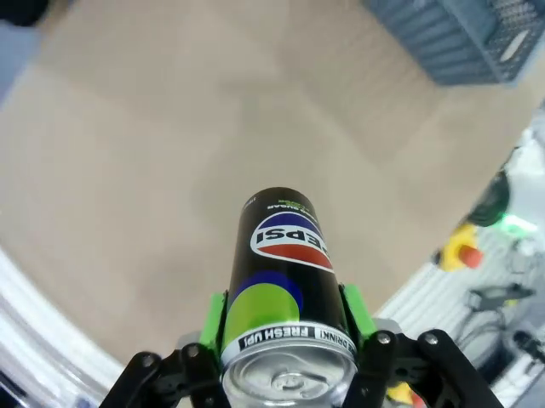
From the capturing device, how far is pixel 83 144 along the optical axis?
0.309 metres

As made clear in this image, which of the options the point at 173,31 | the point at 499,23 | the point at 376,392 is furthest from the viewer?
the point at 499,23

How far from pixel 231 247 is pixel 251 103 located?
16.9 cm

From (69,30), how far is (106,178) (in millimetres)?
208

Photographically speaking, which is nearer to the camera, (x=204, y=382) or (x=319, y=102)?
(x=204, y=382)

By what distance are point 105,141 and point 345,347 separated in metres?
0.339

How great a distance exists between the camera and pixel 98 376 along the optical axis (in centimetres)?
37.9

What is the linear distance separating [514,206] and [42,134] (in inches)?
32.22

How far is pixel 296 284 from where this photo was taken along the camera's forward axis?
11.8cm

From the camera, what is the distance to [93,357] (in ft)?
1.211

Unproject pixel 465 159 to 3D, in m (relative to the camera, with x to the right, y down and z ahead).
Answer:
(0.261, -0.085, 0.371)

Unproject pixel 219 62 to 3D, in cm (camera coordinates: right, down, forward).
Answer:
(-6.7, -17.6, 30.9)

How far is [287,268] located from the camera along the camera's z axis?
0.126 m

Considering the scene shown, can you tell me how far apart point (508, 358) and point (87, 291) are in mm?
985

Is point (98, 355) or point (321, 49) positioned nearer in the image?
point (321, 49)

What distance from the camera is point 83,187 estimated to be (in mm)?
320

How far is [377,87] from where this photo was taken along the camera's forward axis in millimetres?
336

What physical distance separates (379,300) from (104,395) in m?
0.465

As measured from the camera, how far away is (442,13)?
0.224 m

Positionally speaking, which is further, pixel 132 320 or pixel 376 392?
pixel 132 320

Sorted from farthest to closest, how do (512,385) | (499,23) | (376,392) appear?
(512,385)
(499,23)
(376,392)

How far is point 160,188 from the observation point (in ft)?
1.094

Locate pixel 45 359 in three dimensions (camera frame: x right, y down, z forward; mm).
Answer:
(-385, 232, 365)
